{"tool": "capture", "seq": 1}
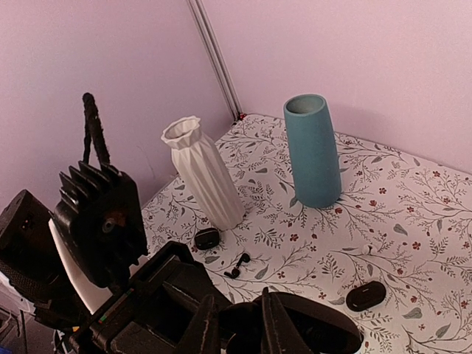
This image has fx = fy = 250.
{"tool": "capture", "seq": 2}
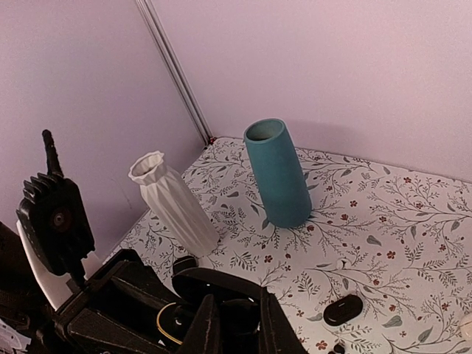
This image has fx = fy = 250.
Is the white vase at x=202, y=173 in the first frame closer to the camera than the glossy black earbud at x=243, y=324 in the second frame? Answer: no
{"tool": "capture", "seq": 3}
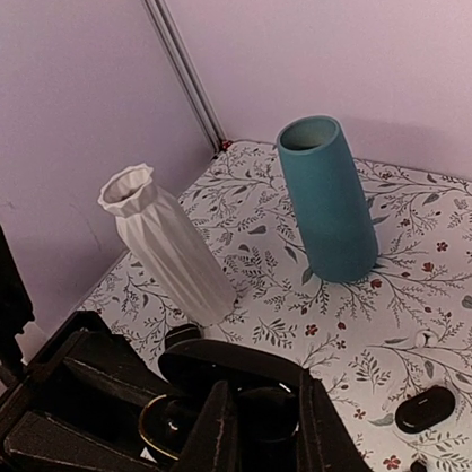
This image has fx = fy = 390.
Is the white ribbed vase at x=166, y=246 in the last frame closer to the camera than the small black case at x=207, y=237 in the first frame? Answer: yes
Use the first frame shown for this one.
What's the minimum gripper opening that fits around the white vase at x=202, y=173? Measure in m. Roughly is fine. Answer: 0.08 m
